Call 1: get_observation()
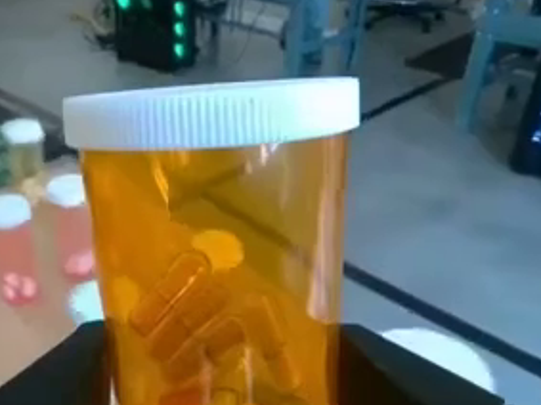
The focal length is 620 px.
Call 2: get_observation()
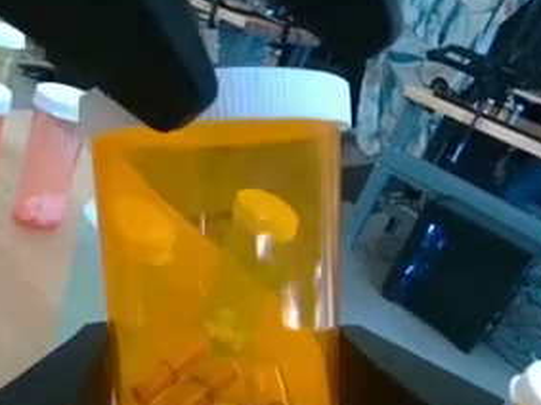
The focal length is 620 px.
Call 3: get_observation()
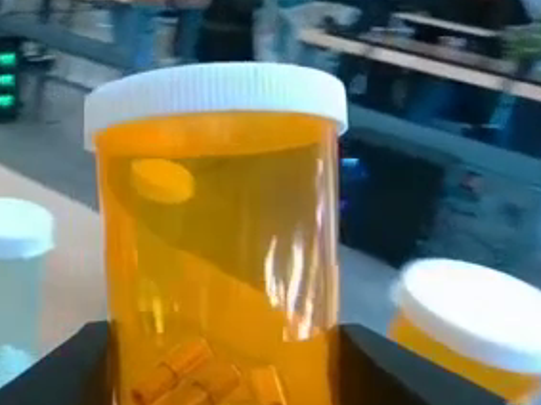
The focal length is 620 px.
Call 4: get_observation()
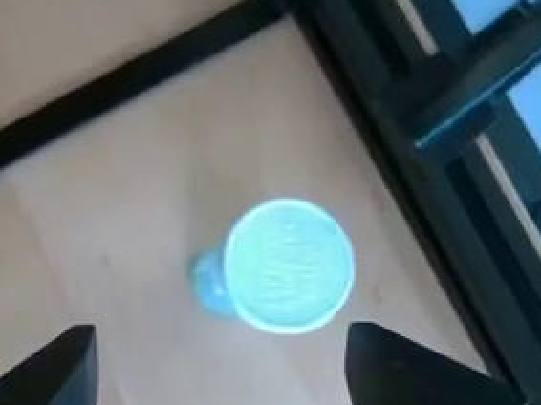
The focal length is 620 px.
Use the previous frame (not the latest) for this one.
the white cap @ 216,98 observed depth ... 9 cm
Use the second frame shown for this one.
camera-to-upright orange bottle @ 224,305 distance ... 9 cm
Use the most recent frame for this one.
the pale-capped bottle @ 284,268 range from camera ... 12 cm
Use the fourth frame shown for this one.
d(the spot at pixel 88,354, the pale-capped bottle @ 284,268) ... 5 cm
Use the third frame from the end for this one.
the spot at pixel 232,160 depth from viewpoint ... 9 cm
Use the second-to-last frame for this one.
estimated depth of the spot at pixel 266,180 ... 9 cm
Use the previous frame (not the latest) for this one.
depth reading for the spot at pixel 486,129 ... 304 cm
